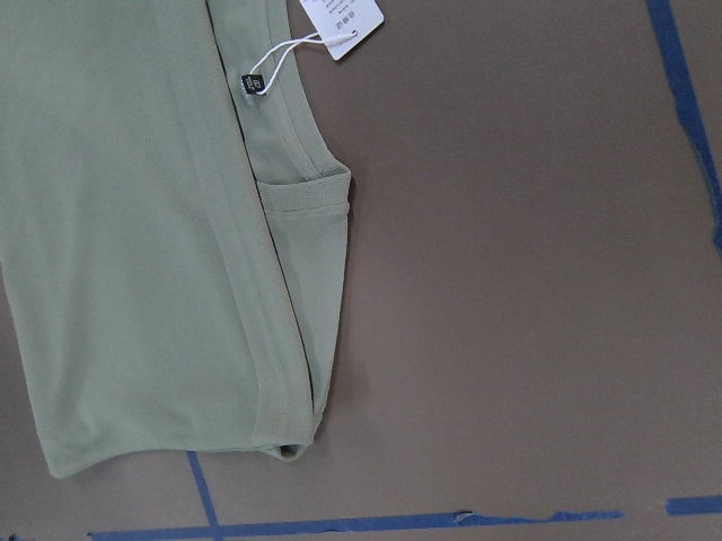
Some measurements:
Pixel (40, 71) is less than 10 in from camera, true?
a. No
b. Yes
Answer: a
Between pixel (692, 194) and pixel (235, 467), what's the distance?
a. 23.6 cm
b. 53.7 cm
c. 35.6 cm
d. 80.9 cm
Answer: c
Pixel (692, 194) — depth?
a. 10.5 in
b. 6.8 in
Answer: a
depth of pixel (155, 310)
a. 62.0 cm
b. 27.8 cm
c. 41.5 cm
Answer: c
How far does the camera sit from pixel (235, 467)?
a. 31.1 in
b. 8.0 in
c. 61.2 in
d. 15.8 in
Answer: d
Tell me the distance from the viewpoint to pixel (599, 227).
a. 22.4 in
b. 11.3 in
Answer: b
